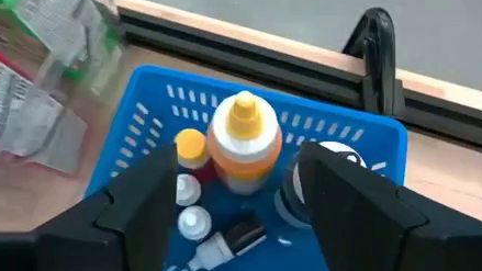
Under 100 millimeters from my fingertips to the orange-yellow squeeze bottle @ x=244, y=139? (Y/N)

Y

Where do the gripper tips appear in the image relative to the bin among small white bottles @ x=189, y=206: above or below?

above

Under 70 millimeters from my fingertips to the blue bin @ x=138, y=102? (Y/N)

N

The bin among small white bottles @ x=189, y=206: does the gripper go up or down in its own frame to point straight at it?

down

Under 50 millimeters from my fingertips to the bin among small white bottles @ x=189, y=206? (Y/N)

N

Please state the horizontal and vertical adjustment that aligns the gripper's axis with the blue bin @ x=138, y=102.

left: 55 millimeters, down: 20 millimeters

